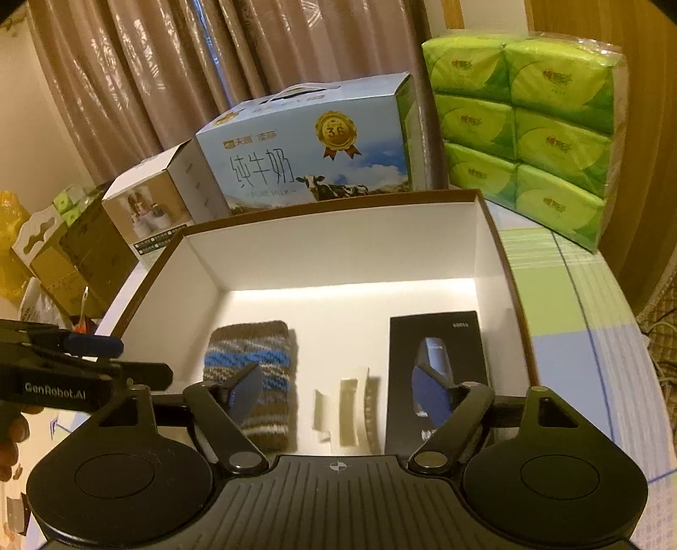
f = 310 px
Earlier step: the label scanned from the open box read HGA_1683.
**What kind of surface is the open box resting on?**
A table with a checked cloth

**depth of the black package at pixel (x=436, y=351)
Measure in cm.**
24.4

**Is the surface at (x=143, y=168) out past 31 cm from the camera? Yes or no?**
yes

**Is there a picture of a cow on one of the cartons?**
Yes, there is a cow on one of the cartons.

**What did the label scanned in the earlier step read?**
HGA_1683

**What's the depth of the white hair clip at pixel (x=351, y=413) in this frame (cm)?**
24.6

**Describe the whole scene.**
A black gripper is held over an open white box containing a striped knitted item, a pale curved plastic piece and a black box. Behind it are a blue carton with a cow on it, a smaller box and a stack of green packs. Shiny brown curtains hang in the background.

